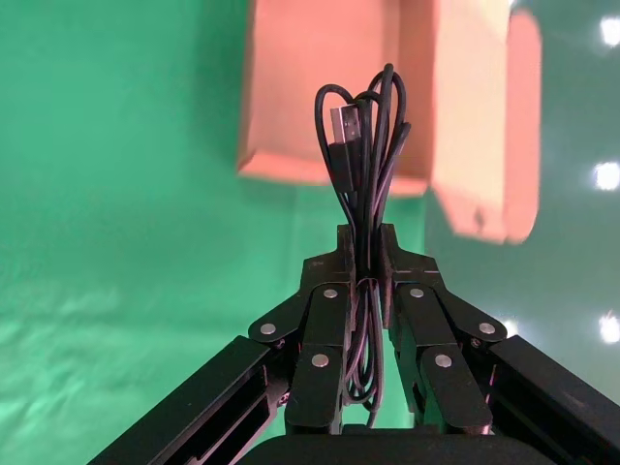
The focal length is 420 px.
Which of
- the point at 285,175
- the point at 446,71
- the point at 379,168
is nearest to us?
the point at 379,168

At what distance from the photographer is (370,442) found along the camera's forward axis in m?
0.065

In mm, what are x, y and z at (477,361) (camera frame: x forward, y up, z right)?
(95, -30, 39)

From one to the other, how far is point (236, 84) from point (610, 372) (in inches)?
25.73

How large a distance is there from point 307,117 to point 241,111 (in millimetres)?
60

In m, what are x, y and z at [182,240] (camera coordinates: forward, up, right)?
(0.360, -0.007, -0.105)

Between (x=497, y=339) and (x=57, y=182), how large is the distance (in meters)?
0.334

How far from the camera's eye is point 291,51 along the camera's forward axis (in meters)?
0.393

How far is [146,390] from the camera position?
346 mm

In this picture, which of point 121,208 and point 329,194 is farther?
point 329,194

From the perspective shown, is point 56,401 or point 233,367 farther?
point 56,401

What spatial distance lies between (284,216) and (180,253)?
0.317 ft

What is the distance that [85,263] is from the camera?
0.333 meters

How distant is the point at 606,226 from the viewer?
1.977ft

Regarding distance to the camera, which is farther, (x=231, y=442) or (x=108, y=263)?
(x=108, y=263)

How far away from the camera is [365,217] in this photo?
143mm

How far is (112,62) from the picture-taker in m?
0.344

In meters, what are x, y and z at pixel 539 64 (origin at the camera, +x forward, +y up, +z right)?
(0.533, 0.221, 0.301)

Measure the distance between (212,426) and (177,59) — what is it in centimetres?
34.8

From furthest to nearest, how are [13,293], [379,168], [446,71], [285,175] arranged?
[446,71] > [285,175] > [13,293] > [379,168]

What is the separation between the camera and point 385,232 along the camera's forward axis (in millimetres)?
145

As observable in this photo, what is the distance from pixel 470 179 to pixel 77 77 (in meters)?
0.387

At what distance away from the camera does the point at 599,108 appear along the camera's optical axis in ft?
1.997
